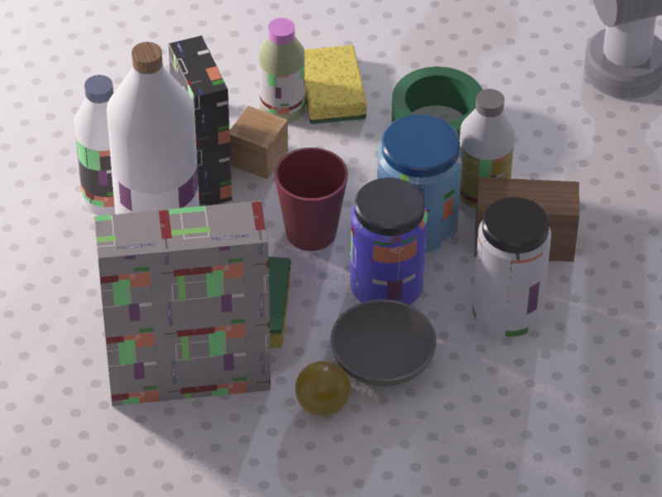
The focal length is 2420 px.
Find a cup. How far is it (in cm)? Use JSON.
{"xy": [311, 195], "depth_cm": 263.7}
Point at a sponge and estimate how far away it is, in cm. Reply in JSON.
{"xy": [333, 85], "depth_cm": 275.8}
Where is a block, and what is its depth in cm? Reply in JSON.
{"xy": [258, 142], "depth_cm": 266.2}
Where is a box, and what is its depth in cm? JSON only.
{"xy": [185, 301], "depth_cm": 237.1}
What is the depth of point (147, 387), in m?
2.461
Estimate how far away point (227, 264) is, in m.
2.339
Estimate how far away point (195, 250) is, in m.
2.318
